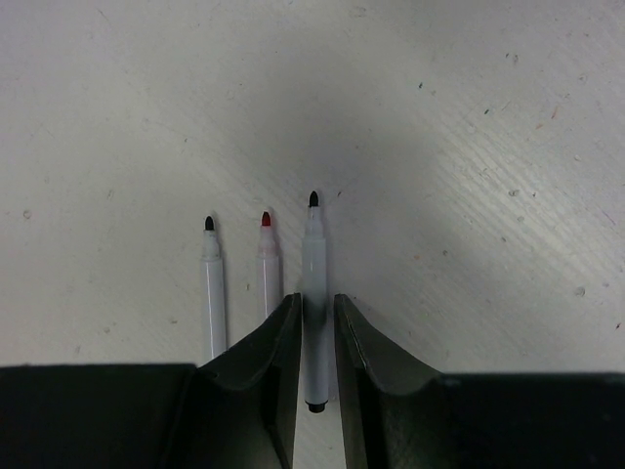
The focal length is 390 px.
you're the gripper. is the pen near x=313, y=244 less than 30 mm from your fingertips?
Yes.
